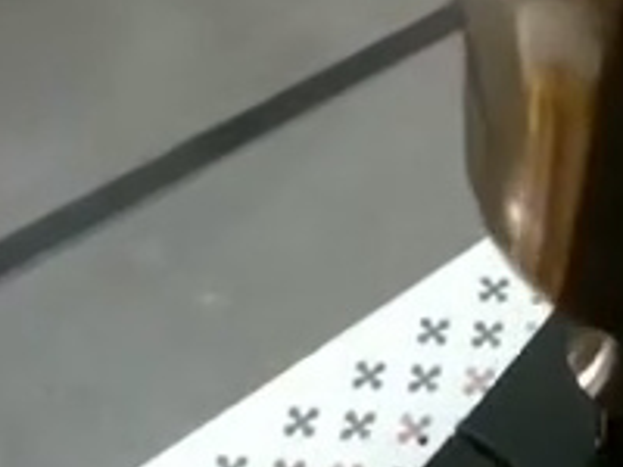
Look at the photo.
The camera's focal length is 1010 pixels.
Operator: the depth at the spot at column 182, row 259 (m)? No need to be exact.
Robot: Looks like 1.6 metres.
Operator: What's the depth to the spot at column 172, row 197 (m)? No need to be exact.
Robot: About 1.7 metres.
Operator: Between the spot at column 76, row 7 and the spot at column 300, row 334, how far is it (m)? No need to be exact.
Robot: Estimated: 0.9 metres.
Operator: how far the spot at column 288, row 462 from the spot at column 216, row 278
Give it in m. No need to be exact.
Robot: Roughly 1.3 metres.
